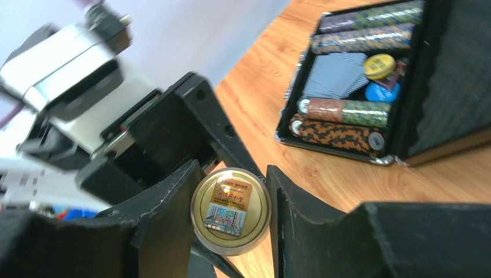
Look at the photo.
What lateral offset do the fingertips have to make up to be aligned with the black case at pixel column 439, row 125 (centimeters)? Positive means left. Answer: -22.8
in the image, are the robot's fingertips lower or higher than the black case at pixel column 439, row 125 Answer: lower
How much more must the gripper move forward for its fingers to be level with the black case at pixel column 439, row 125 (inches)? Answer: 4.2
